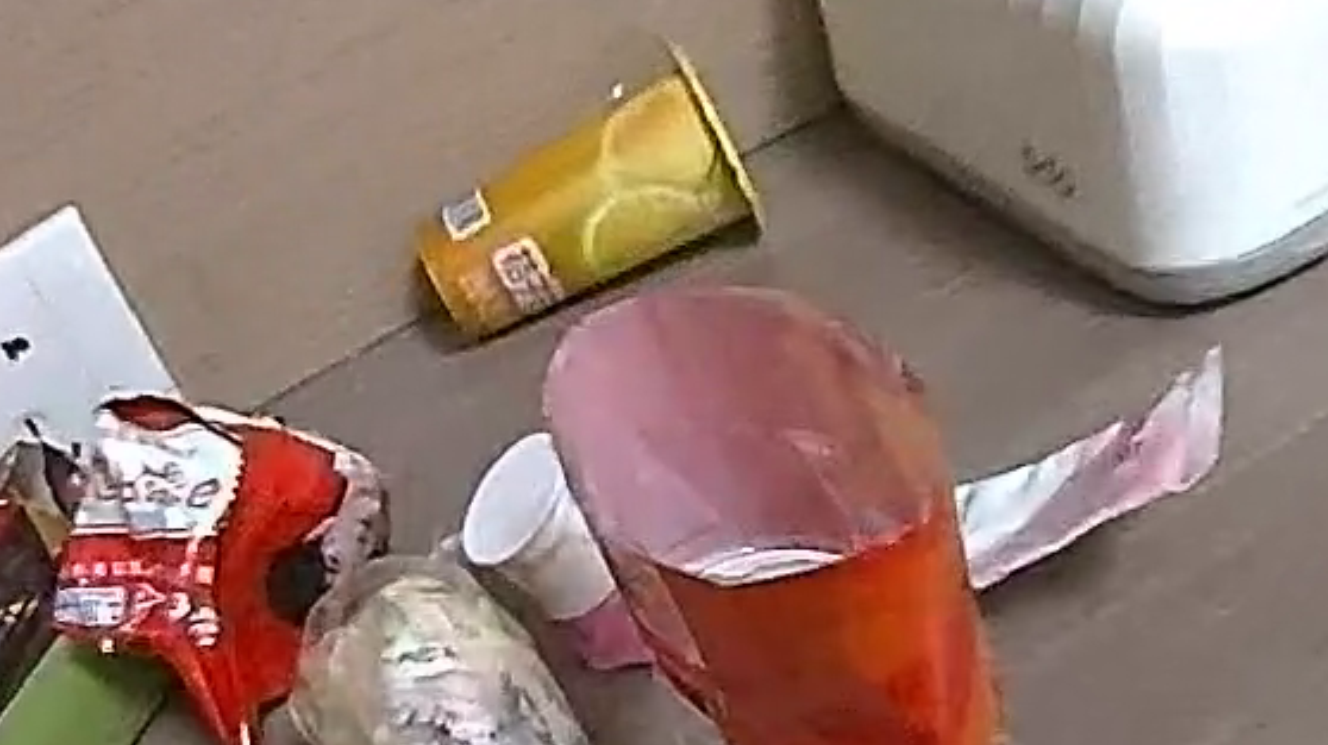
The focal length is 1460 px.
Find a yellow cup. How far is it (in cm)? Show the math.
Position in the image: (650, 174)
Opposite edges: (444, 302), (730, 127)
Span in the image = sqrt((730 - 444)^2 + (302 - 127)^2) = 335 px
Actual span: about 9.1 cm
Distance from the camera = focal length * actual span / span in the image = 1460 * 9.1 / 335 = 39.7 cm
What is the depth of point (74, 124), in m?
0.337
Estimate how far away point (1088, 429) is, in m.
0.321
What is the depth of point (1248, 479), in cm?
29.9
